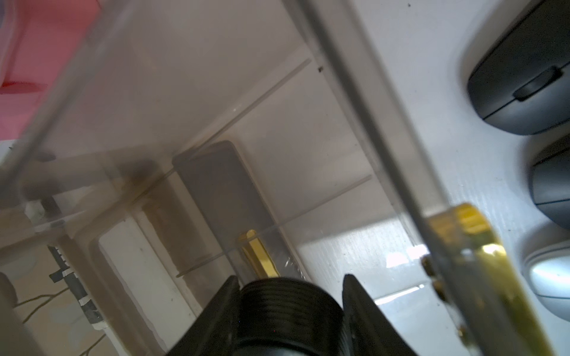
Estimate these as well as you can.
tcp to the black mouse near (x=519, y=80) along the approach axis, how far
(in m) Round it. Roughly 0.06 meters
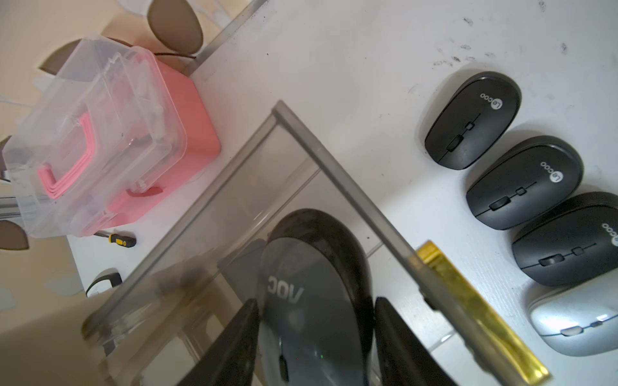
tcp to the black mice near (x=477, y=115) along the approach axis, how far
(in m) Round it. Roughly 0.16 meters
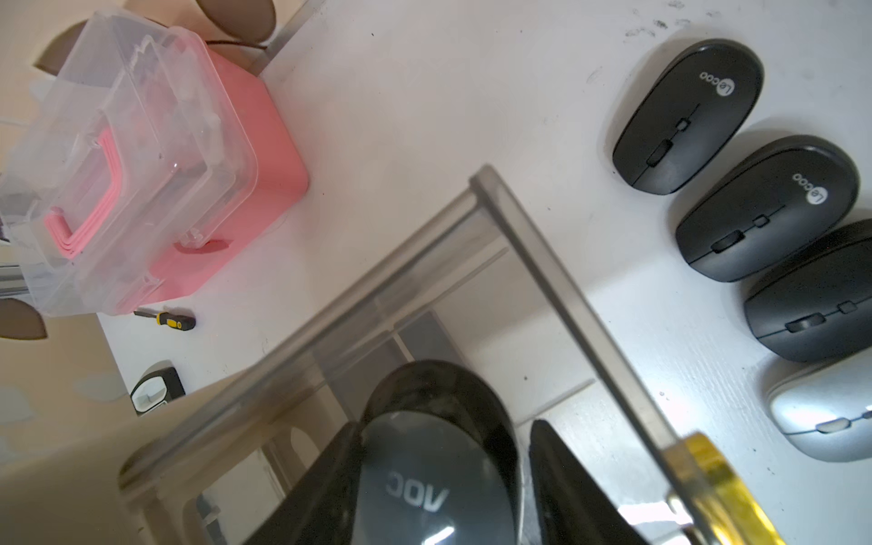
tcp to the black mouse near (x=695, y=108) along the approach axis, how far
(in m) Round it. Roughly 0.15 meters
